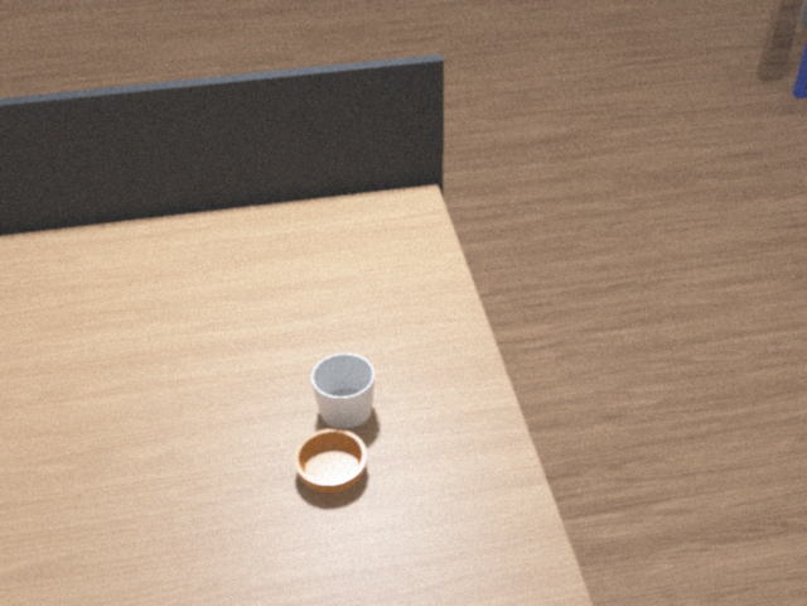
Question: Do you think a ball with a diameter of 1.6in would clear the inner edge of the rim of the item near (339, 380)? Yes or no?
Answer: yes

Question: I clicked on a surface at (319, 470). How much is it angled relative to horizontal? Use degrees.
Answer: 0

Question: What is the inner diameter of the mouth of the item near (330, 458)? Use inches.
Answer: 2.6

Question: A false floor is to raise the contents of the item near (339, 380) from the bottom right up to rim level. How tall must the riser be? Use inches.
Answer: 1.9

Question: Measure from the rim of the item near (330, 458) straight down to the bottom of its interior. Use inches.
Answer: 0.8

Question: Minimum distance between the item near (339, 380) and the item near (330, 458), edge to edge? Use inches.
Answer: 0.7

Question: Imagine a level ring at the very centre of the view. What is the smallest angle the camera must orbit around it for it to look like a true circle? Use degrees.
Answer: 50

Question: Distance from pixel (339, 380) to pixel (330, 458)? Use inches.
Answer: 4.0

